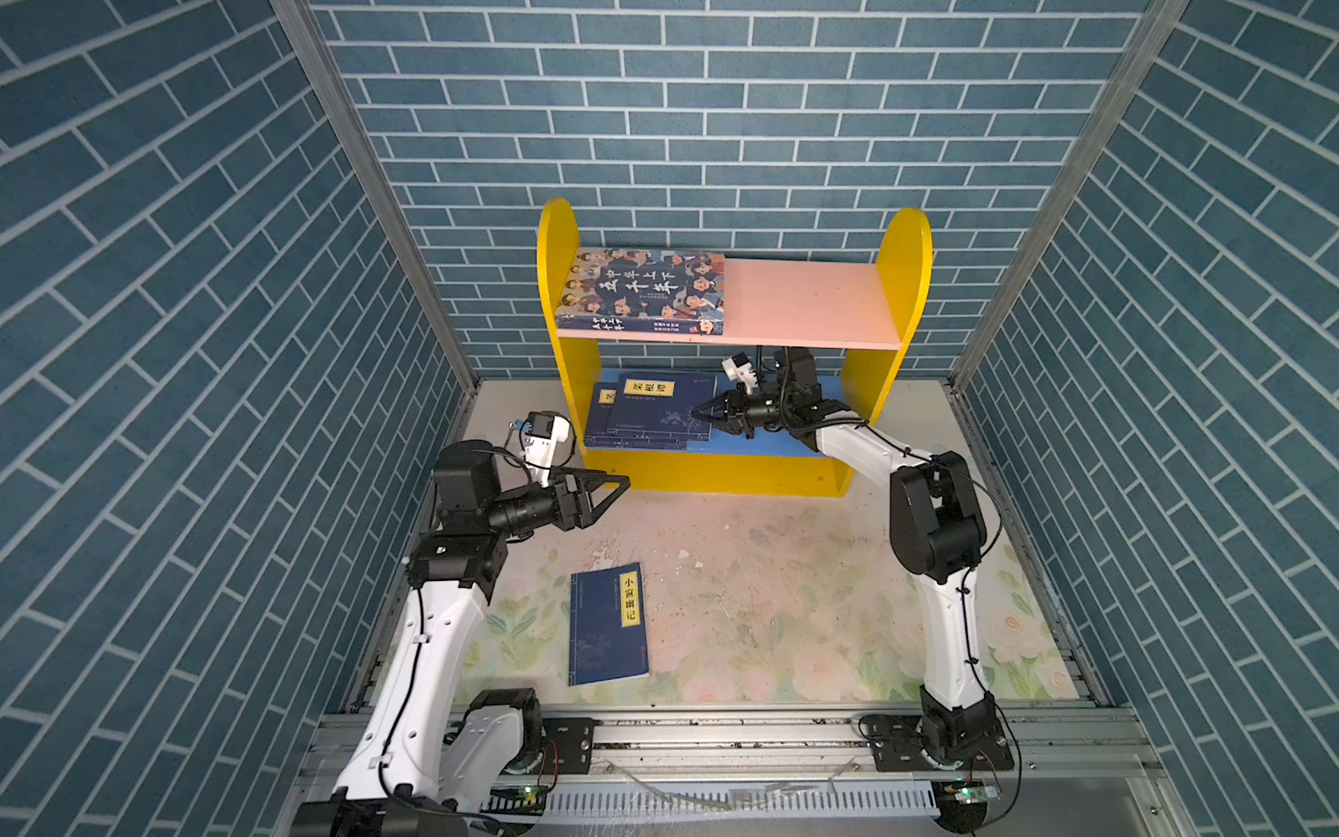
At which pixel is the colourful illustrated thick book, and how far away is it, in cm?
(621, 290), 75.9 cm
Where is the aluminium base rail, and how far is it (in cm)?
(603, 763), 73.7 cm
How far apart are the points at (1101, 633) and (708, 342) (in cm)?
80.9
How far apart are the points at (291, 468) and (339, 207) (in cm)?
43.2
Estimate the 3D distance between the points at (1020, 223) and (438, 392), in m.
1.255
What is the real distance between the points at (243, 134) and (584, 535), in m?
0.757
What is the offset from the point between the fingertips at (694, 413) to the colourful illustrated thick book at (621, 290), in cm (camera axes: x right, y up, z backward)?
-10.9, 17.8, 16.6
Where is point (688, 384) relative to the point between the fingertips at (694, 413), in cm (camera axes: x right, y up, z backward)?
-1.2, 5.5, -2.5
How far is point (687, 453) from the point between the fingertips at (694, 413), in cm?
7.4
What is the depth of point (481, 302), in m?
1.121
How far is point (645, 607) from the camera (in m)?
0.881
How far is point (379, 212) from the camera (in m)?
0.932
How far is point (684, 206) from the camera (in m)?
0.951
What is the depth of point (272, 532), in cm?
68.5
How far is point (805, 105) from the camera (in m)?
0.822
